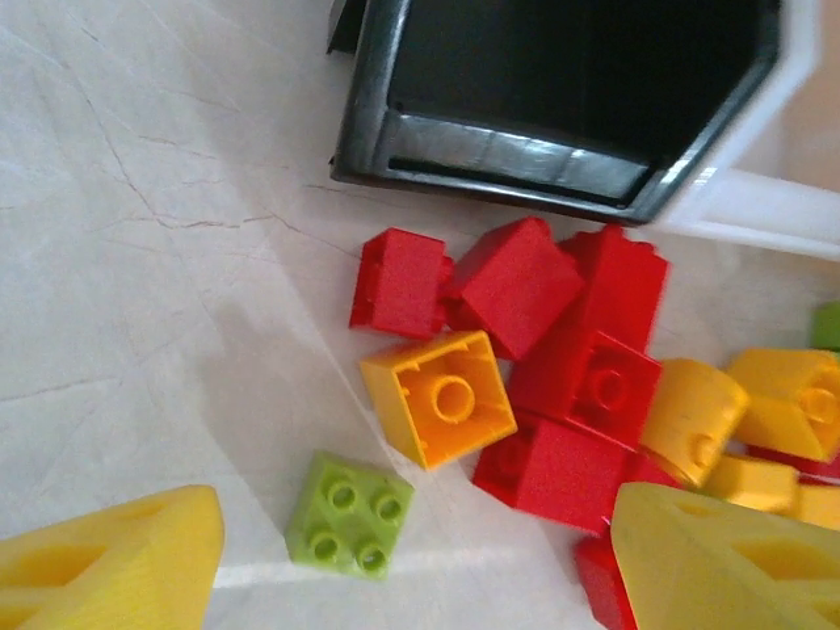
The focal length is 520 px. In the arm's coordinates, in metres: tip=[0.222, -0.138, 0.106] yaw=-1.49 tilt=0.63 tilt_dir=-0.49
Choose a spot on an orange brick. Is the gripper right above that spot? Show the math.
Orange brick: at (440, 393)
Spot straight below the gripper: (317, 435)
Gap right in the picture ≈ 0.030 m
Gap up in the picture ≈ 0.017 m
Picture right, in the arm's axes = (cos(yaw), sin(yaw)) = (cos(-1.49), sin(-1.49)) = (0.081, -0.997)
Picture up, in the arm's axes = (-sin(yaw), cos(yaw)) = (0.997, 0.081)
Move = gap right × picture right + gap up × picture up = 0.030 × (0.081, -0.997) + 0.017 × (0.997, 0.081) = (0.019, -0.029) m
New position = tip + move = (0.222, -0.138) + (0.019, -0.029) = (0.241, -0.167) m
Length of the move = √(0.019² + (-0.029)²) = 0.035 m
Lined up (within 0.02 m)? 0.035 ≥ 0.02, so no
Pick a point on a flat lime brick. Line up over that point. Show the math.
Flat lime brick: at (347, 513)
Spot straight below the gripper: (317, 435)
Gap right in the picture ≈ 0.006 m
Gap up in the picture ≈ -0.022 m
Picture right, in the arm's axes = (cos(yaw), sin(yaw)) = (cos(-1.49), sin(-1.49)) = (0.081, -0.997)
Picture up, in the arm's axes = (-sin(yaw), cos(yaw)) = (0.997, 0.081)
Move = gap right × picture right + gap up × picture up = 0.006 × (0.081, -0.997) + (-0.022) × (0.997, 0.081) = (-0.021, -0.008) m
New position = tip + move = (0.222, -0.138) + (-0.021, -0.008) = (0.201, -0.146) m
Length of the move = √((-0.021)² + (-0.008)²) = 0.022 m
Lined up before moving (within 0.02 m)? 0.022 ≥ 0.02, so no
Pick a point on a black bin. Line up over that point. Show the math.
Black bin: at (565, 92)
Spot straight below the gripper: (317, 435)
Gap right in the picture ≈ 0.100 m
Gap up in the picture ≈ 0.135 m
Picture right, in the arm's axes = (cos(yaw), sin(yaw)) = (cos(-1.49), sin(-1.49)) = (0.081, -0.997)
Picture up, in the arm's axes = (-sin(yaw), cos(yaw)) = (0.997, 0.081)
Move = gap right × picture right + gap up × picture up = 0.100 × (0.081, -0.997) + 0.135 × (0.997, 0.081) = (0.143, -0.089) m
New position = tip + move = (0.222, -0.138) + (0.143, -0.089) = (0.365, -0.227) m
Length of the move = √(0.143² + (-0.089)²) = 0.168 m
Lined up before moving (within 0.02 m)? 0.168 ≥ 0.02, so no
